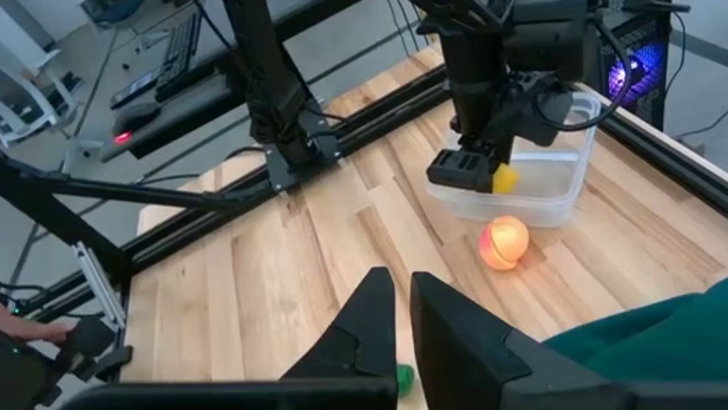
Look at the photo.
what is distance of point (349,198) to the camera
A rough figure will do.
Point (349,198) is at a depth of 0.67 metres.
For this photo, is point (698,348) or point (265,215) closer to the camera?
In the comparison between point (698,348) and point (265,215), the closer to the camera is point (698,348).
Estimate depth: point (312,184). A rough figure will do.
The z-distance from the camera to point (312,184) is 0.73 metres.
